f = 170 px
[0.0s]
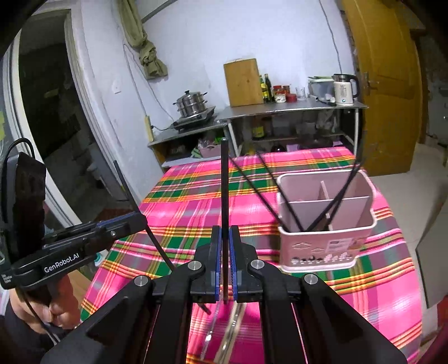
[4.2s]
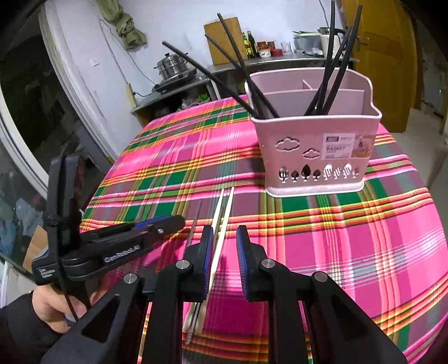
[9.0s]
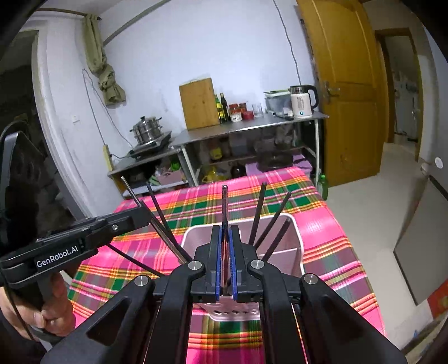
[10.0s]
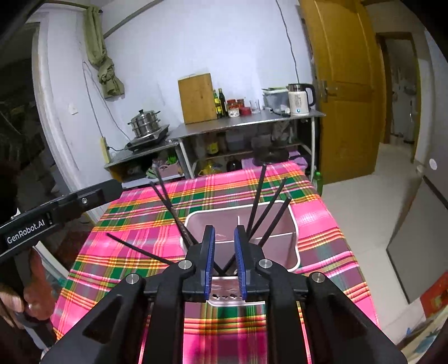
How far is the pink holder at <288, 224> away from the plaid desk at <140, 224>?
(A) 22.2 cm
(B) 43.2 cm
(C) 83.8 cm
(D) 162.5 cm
B
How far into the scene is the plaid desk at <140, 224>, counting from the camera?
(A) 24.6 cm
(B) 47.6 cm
B
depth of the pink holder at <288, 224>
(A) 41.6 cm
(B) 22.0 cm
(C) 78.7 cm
B
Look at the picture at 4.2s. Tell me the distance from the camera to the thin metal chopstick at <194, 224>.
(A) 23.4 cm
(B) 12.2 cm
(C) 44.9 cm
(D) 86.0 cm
A
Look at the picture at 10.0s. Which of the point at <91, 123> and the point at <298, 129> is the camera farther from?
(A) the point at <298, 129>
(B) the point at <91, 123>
A
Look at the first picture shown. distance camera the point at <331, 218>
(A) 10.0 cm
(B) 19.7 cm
B
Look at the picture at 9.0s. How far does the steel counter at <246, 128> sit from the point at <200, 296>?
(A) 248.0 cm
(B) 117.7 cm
B
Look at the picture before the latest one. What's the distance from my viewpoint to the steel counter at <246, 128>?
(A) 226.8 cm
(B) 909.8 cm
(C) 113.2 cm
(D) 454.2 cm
C
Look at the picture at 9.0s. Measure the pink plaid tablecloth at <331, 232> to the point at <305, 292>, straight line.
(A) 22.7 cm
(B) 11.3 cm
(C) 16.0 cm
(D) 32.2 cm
D
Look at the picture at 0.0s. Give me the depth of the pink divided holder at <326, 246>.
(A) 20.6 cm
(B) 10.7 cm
A
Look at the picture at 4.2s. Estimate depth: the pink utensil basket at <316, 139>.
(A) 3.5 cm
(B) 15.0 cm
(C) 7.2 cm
B
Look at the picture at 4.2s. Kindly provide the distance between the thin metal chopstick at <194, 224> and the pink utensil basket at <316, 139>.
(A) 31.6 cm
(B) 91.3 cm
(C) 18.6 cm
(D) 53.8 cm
C
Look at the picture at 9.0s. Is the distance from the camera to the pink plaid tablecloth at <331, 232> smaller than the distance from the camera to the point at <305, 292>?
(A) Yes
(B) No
B
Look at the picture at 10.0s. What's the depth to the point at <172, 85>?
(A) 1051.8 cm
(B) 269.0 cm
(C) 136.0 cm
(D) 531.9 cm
C
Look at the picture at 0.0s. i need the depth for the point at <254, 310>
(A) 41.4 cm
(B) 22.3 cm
B
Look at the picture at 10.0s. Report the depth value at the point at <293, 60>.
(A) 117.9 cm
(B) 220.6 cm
A
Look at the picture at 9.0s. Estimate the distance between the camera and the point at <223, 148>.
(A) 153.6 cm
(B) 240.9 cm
A
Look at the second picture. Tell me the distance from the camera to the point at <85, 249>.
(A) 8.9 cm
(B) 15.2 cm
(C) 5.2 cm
A
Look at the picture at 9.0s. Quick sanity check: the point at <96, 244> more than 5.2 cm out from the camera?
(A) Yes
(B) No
A
